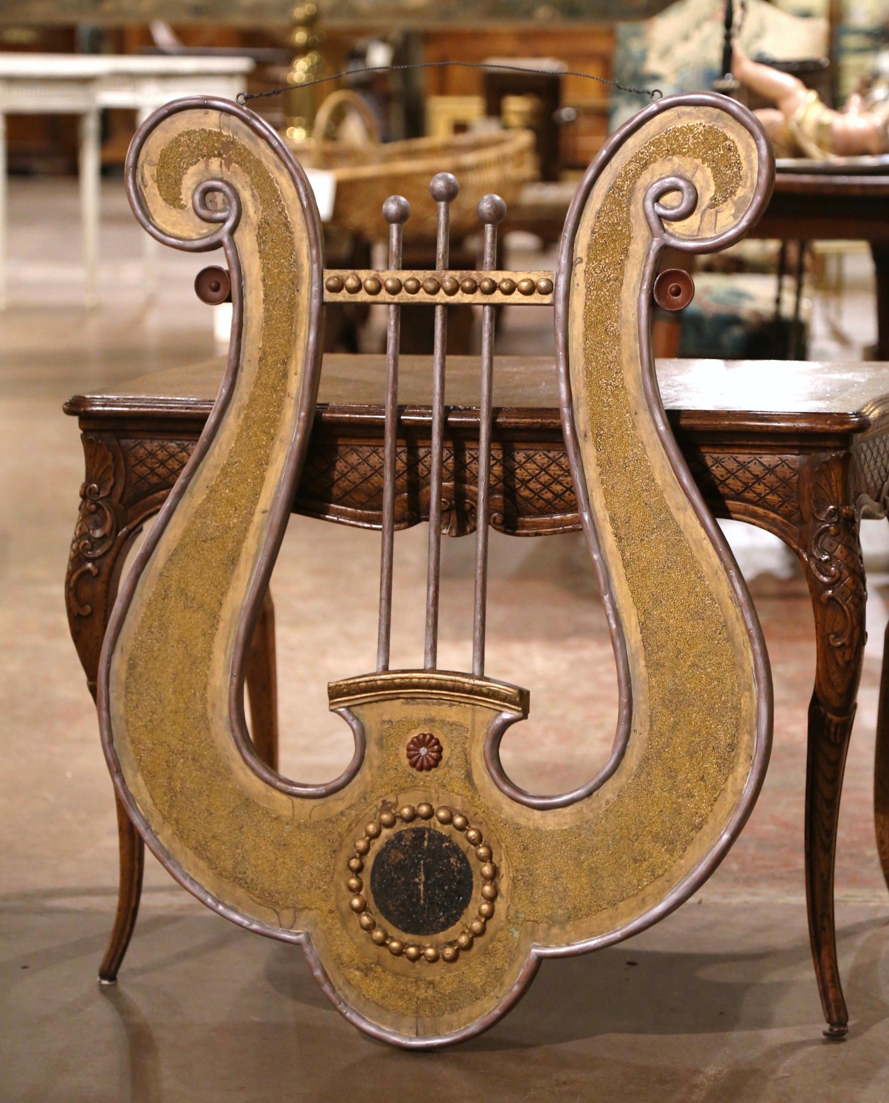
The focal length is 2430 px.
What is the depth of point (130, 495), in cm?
285.0
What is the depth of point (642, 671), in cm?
270.3
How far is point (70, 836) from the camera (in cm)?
344.0
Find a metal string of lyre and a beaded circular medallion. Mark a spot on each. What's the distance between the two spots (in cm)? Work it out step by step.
Metal string of lyre: at (439, 296), depth ≈ 269.9 cm
Beaded circular medallion: at (421, 881), depth ≈ 275.3 cm
Gap across the image ≈ 65.9 cm
Depth gap = 275.3 - 269.9 = 5.4 cm
Total distance = √(gap across the image² + depth gap²) = √(65.9² + 5.4²) = 66.1 cm
